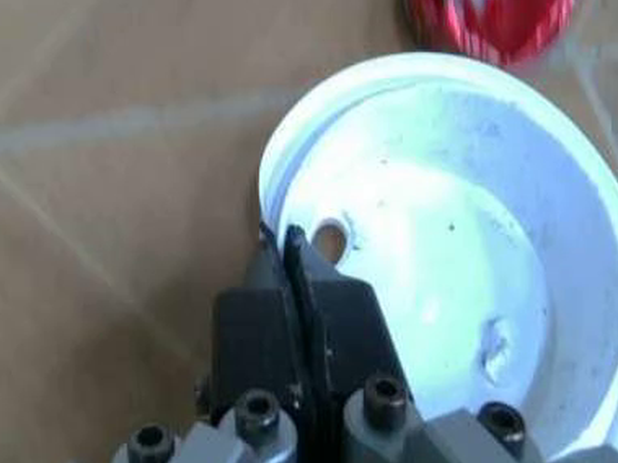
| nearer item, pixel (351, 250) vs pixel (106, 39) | Pixel (351, 250). |
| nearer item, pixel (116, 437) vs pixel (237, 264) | Pixel (116, 437). |
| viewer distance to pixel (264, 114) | 18.1 cm. |
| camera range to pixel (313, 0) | 20.3 cm. |
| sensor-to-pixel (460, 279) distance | 15.6 cm. |
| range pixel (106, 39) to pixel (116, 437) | 10.7 cm. |
